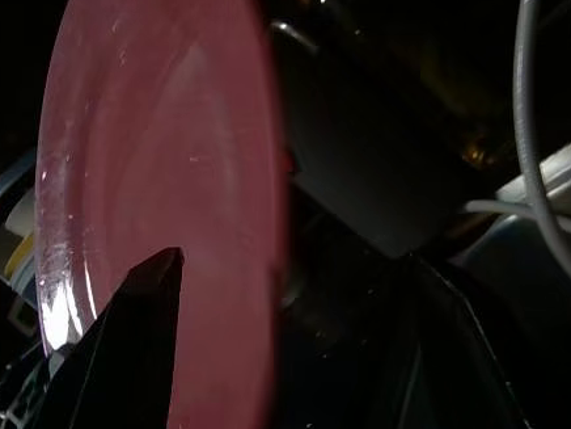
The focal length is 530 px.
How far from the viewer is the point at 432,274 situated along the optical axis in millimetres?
94

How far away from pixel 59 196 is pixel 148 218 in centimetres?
7.8

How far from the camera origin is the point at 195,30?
0.155 m

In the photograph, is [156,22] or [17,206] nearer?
[156,22]

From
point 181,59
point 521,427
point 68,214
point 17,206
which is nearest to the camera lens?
point 521,427

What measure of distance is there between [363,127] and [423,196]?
81mm

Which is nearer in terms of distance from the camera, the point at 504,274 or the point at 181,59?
the point at 181,59

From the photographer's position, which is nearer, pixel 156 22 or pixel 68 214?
pixel 156 22

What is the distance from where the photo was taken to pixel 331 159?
18.24 inches

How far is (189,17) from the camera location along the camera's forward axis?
0.520 ft

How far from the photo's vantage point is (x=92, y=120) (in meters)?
0.234

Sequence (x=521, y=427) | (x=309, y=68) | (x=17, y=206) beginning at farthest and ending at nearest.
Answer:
(x=17, y=206) → (x=309, y=68) → (x=521, y=427)

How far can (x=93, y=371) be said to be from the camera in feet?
0.239

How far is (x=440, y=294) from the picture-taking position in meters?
0.092

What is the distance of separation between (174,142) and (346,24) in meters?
0.323

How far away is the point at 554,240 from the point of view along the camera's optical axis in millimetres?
319

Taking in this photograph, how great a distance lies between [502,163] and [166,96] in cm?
37.3

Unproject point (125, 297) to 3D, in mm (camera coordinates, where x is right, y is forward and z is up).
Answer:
(-27, 88, -14)

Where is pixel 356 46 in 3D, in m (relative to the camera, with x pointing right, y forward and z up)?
(0.062, 0.461, 0.147)

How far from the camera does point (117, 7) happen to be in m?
0.196

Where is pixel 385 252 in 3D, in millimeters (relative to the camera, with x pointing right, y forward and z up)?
(96, 524, -36)

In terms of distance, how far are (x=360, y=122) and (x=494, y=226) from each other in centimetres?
14.6

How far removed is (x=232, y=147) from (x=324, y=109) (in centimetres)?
33.2
